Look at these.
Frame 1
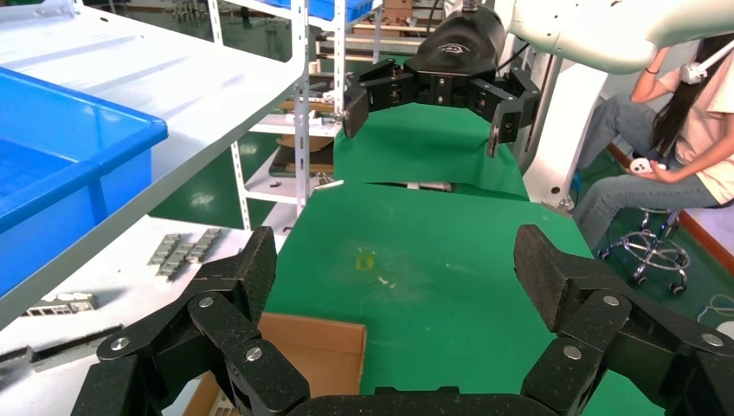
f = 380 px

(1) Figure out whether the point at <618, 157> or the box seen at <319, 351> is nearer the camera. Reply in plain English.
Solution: the box seen at <319, 351>
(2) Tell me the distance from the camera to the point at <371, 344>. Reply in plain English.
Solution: It's about 54.7 cm away.
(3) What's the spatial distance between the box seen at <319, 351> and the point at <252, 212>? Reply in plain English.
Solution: They're about 166.4 cm apart.
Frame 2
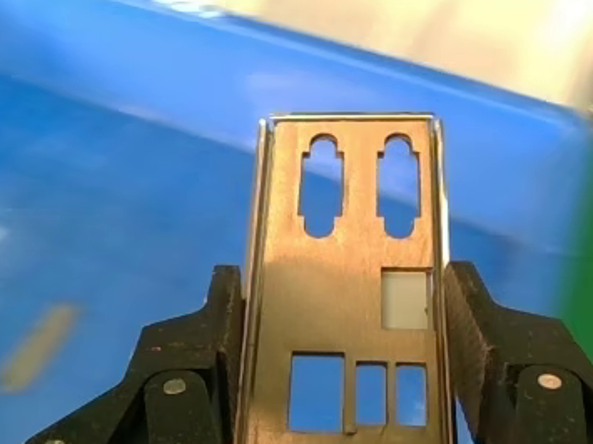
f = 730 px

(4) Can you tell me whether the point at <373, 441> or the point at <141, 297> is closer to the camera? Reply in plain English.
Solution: The point at <373, 441>.
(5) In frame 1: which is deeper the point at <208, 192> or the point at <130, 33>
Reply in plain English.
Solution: The point at <208, 192> is farther.
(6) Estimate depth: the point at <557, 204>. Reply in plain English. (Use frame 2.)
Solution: Close to 31.2 cm.
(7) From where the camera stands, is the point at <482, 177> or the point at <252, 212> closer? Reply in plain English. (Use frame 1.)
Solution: The point at <482, 177> is closer.
